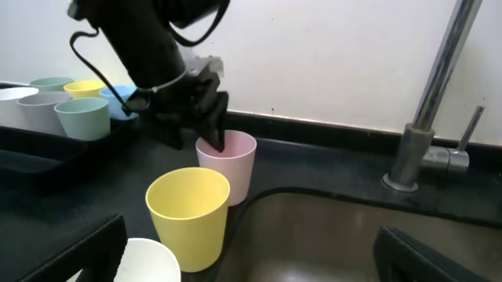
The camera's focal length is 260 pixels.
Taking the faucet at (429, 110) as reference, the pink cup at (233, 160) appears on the left side in the photo.
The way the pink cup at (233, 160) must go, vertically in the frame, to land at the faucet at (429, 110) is up.
